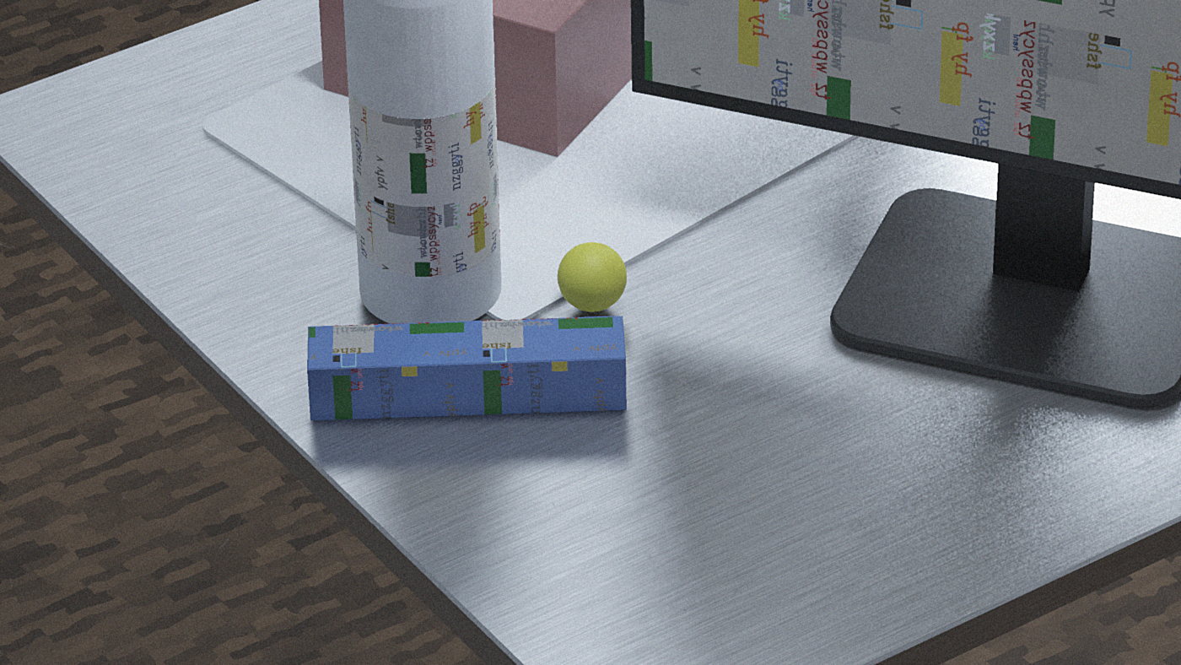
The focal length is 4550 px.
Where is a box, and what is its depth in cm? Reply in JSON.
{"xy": [466, 368], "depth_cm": 269.3}
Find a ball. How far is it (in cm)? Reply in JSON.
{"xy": [591, 277], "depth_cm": 276.4}
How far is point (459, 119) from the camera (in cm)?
269.6
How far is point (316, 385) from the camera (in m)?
2.70
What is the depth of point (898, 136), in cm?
276.0
